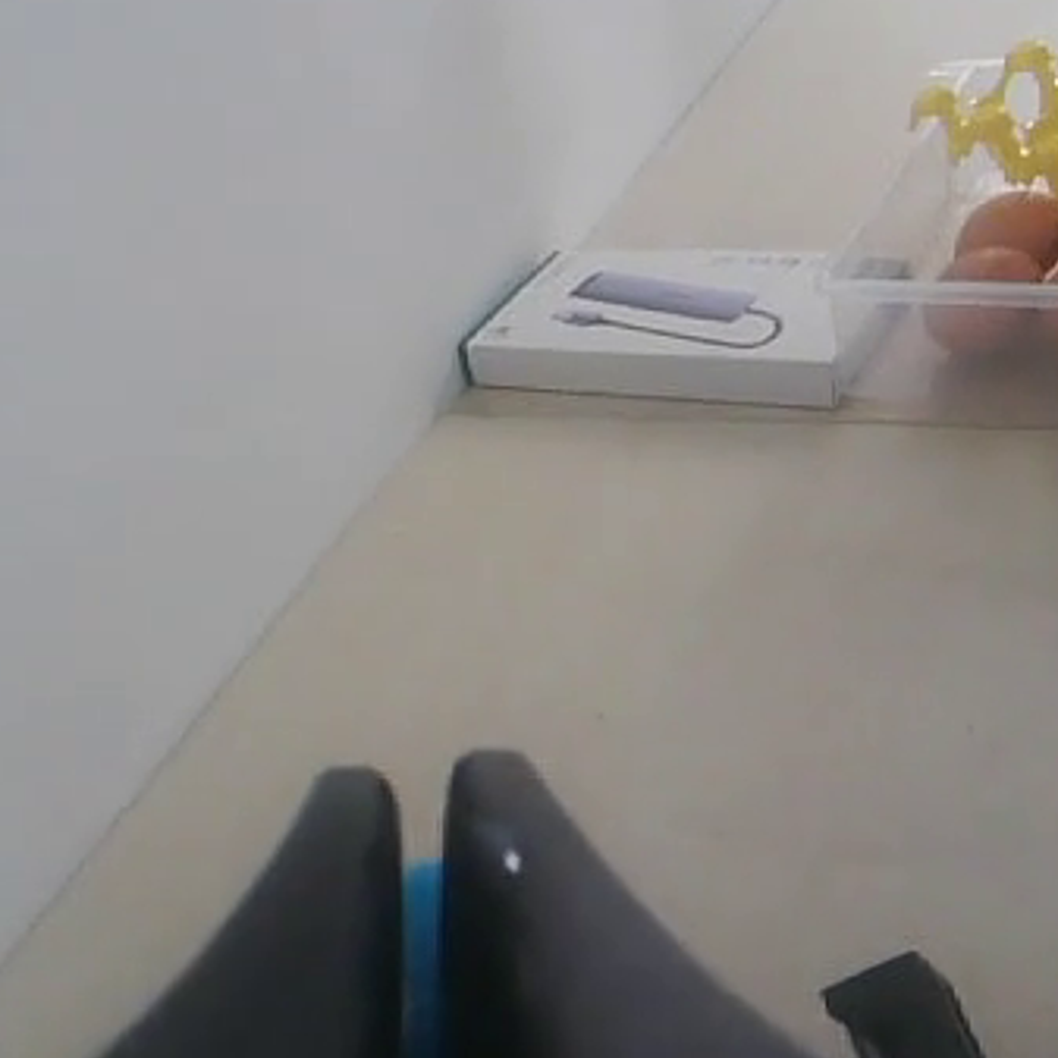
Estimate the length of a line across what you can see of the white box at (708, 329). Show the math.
Physical span ≈ 15.9 cm
Edge pixels: (478, 329), (833, 329)
Apparent span = 833 - 478 = 355 px
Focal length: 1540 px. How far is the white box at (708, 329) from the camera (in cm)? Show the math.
Depth = focal length * physical span / apparent span = 1540 * 15.9 / 355 = 69.0 cm
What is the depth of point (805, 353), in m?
0.635
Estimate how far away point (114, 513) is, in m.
0.501
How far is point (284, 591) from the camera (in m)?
0.594
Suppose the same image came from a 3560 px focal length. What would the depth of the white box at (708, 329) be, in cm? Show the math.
Depth = focal length * physical span / apparent span = 3560 * 15.9 / 355 = 159.4 cm
